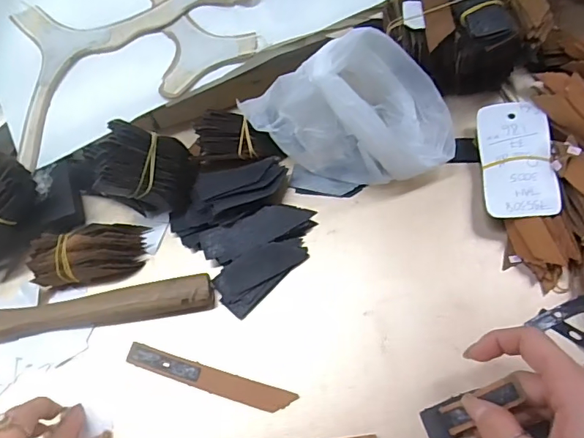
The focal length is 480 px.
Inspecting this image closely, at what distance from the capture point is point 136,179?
0.360 m

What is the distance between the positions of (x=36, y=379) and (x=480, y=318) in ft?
1.074

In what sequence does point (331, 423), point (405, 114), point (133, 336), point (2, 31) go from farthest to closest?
point (2, 31) > point (405, 114) > point (133, 336) > point (331, 423)

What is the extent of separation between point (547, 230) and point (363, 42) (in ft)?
0.654

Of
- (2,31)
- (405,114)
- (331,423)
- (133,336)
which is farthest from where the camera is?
(2,31)

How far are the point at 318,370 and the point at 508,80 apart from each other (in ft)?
0.995

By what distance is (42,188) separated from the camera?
1.316ft

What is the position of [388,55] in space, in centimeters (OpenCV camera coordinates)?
(7.8, -13.1, 38.3)

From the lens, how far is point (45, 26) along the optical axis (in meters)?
0.455

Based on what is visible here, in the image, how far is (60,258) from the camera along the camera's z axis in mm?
363

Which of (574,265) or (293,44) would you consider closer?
(574,265)

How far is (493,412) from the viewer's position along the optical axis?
10.95 inches

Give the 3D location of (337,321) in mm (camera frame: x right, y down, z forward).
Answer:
(33, 76, 355)

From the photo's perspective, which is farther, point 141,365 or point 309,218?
point 309,218

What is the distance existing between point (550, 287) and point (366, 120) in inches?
7.17

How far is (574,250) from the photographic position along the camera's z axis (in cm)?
34.3

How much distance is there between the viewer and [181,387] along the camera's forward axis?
0.341 m

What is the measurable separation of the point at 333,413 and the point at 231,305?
106 mm

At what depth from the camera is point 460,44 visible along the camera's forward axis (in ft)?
1.259

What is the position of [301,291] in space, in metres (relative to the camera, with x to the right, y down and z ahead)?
(0.008, 0.056, 0.368)

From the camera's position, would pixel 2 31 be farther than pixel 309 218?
Yes

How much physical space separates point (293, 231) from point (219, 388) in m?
0.128

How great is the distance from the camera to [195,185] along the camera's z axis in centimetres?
39.4
